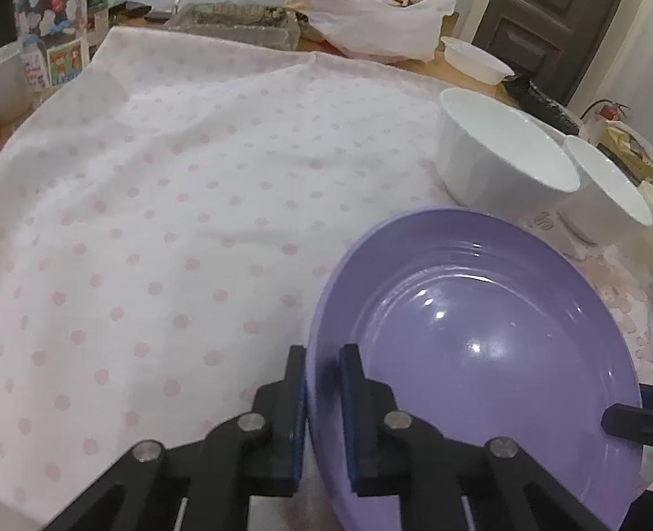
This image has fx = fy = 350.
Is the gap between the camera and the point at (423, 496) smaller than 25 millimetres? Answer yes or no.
no
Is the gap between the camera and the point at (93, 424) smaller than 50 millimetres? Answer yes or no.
no
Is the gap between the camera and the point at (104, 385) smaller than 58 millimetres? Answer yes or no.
no
